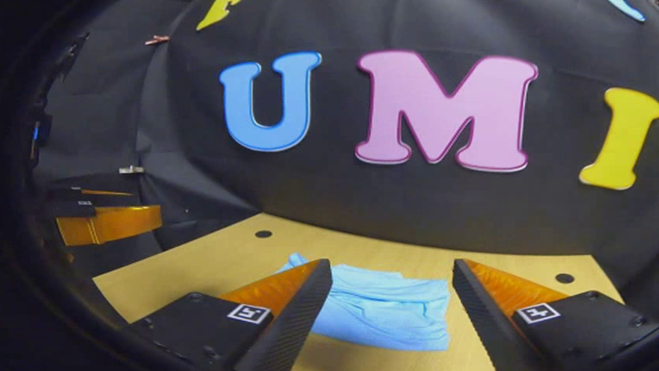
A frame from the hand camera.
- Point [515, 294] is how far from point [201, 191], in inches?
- I get 33 in.
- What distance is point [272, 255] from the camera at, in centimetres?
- It's roughly 62 cm from the lens.
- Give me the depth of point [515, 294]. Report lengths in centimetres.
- It's roughly 7 cm from the lens.
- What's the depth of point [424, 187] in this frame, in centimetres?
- 51 cm, roughly.
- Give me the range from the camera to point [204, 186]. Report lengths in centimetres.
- It's 71 cm away.
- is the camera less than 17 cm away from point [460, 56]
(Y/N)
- N
